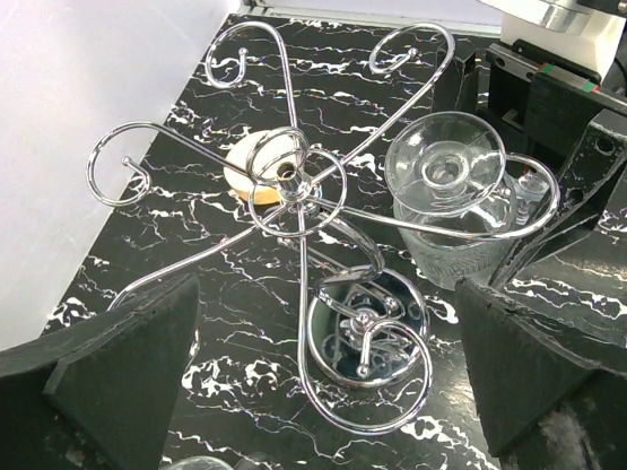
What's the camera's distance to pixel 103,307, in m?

0.623 m

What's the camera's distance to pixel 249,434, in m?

0.507 m

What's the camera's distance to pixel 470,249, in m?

0.231 m

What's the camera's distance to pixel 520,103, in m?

0.261 m

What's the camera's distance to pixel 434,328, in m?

0.508 m

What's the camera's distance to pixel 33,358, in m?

0.079 m

